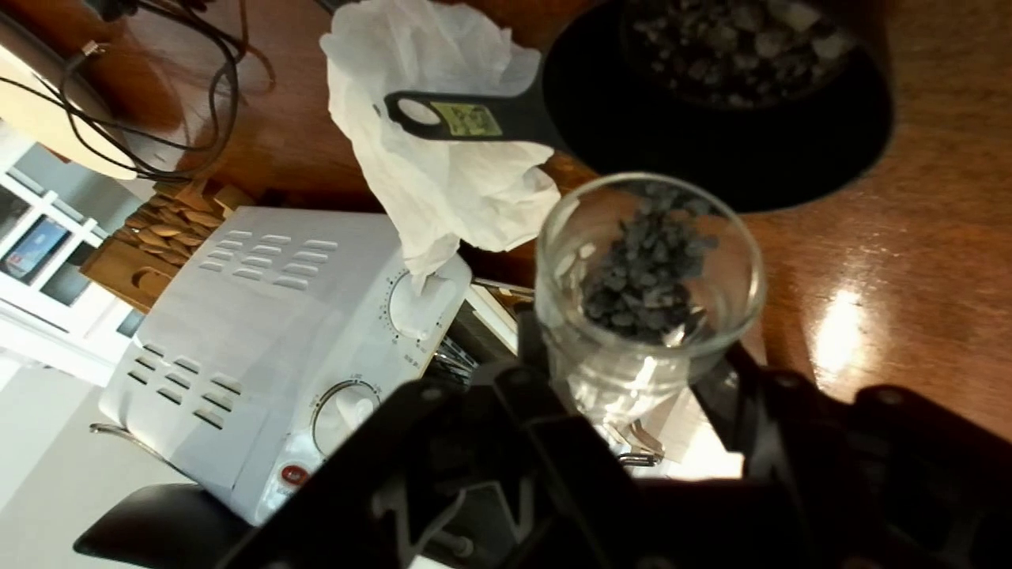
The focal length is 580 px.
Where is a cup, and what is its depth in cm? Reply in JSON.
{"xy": [598, 242], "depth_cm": 14.9}
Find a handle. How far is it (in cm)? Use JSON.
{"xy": [472, 117], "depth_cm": 19.4}
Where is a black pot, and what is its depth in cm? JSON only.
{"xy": [771, 156], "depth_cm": 17.0}
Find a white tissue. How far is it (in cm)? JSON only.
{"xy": [462, 190], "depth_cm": 24.4}
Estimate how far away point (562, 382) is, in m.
0.15
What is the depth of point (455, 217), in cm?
25.0
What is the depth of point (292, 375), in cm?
28.9
